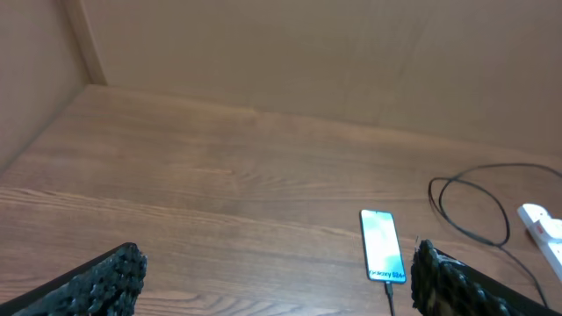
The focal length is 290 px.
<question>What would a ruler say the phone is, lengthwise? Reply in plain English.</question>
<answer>Maybe 15.7 centimeters.</answer>
